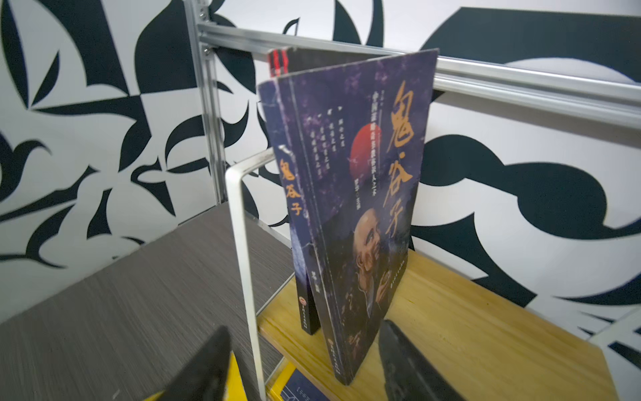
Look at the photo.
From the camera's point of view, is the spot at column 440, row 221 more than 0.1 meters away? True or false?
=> true
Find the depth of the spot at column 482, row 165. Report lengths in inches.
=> 11.8 inches
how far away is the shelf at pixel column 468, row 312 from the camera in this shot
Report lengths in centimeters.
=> 24.2 centimeters
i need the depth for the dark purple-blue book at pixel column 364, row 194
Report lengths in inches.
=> 6.4 inches
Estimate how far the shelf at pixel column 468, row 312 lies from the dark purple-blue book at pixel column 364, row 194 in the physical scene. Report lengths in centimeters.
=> 19.5 centimeters
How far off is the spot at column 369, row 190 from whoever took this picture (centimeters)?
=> 16.7 centimeters
